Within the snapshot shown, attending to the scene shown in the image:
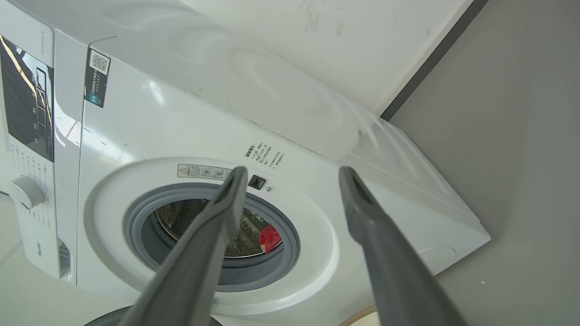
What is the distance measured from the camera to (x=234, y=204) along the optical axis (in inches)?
3.67

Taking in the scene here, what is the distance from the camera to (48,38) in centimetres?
24.0

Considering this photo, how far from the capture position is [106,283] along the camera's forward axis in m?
0.528

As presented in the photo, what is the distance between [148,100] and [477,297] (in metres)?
0.668

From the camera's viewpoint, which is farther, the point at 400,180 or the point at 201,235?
the point at 400,180

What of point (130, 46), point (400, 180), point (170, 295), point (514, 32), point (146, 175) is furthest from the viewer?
point (514, 32)

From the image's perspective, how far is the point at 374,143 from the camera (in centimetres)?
53.7

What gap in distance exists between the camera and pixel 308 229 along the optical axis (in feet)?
1.460

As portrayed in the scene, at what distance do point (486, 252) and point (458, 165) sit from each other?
235 mm

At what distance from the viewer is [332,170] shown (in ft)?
1.112

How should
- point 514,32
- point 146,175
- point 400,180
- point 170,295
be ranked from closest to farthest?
point 170,295
point 146,175
point 400,180
point 514,32

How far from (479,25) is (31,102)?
109.9 centimetres

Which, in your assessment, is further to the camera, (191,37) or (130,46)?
(191,37)

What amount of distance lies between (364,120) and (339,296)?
0.474 metres

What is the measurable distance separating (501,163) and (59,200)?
88.2cm

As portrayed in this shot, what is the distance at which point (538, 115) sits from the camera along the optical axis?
47.5 centimetres

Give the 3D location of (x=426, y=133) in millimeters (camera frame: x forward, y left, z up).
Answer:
(758, -447, 98)

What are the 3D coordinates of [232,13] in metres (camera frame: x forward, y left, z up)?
(0.734, 0.184, 0.480)

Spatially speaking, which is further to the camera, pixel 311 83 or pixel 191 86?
pixel 311 83

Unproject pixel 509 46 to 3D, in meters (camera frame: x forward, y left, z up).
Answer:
(0.594, -0.590, 0.313)

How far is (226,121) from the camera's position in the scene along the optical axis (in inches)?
11.53

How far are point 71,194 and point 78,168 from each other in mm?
68

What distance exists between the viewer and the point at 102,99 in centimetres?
27.7
